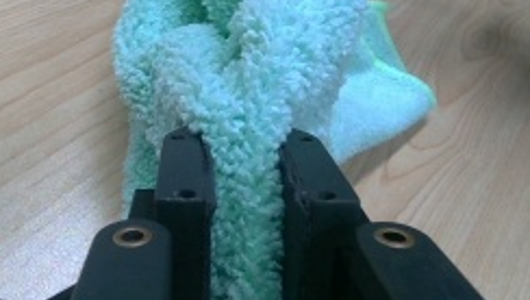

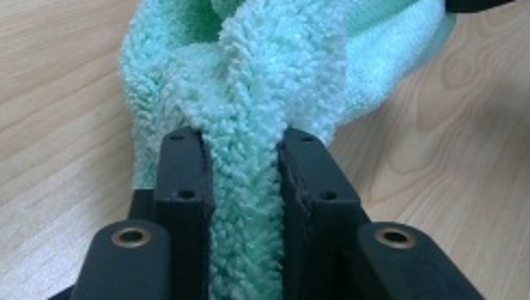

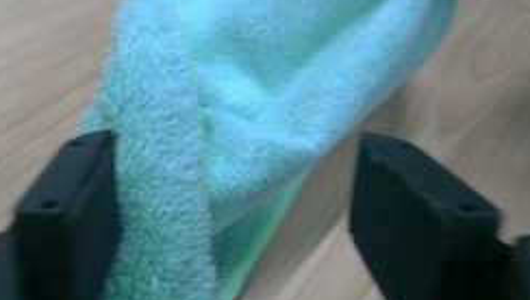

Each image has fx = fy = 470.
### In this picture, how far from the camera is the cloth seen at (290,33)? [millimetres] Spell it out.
one hundred seventy-four millimetres

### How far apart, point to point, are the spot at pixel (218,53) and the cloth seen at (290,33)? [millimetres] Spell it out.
twenty-seven millimetres

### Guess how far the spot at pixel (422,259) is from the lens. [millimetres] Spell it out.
seventy-eight millimetres

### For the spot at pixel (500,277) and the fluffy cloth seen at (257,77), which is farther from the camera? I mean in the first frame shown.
the spot at pixel (500,277)

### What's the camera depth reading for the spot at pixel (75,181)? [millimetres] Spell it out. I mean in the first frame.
one hundred fifty-one millimetres

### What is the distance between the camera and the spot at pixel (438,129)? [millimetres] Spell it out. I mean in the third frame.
two hundred thirty-nine millimetres

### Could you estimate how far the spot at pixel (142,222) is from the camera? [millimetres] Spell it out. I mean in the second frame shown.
seventy-five millimetres

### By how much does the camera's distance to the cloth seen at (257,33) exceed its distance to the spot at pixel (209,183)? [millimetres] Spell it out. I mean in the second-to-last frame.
twenty-four millimetres

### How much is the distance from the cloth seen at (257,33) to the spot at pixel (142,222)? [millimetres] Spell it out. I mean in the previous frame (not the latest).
fifty-eight millimetres

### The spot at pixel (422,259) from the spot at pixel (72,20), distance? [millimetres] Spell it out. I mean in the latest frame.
two hundred six millimetres

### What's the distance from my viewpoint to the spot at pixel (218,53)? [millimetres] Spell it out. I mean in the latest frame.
one hundred seventy-five millimetres

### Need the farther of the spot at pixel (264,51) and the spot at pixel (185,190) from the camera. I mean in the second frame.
the spot at pixel (264,51)

